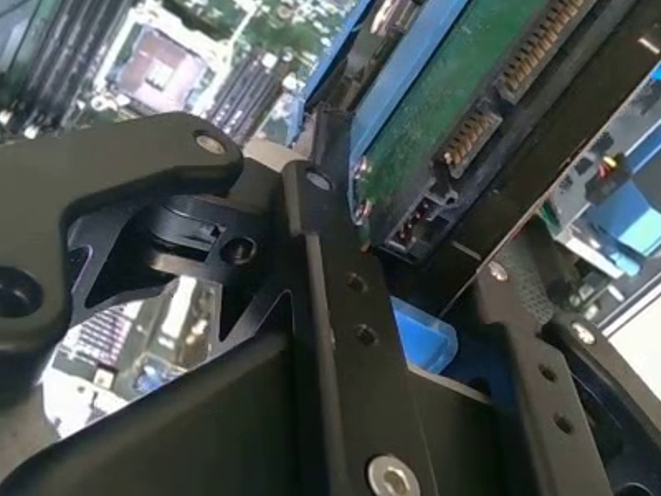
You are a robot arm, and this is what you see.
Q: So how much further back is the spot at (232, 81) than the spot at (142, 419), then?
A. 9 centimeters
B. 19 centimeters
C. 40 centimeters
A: C.
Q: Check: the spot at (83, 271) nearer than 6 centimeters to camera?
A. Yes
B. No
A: B.
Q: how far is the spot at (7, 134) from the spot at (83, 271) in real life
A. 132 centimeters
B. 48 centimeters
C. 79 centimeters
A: B.
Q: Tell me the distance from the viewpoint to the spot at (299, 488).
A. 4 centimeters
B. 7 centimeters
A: B.
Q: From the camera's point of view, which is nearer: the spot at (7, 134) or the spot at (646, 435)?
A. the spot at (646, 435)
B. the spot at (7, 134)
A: A.
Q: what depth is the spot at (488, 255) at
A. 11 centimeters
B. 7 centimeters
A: A.
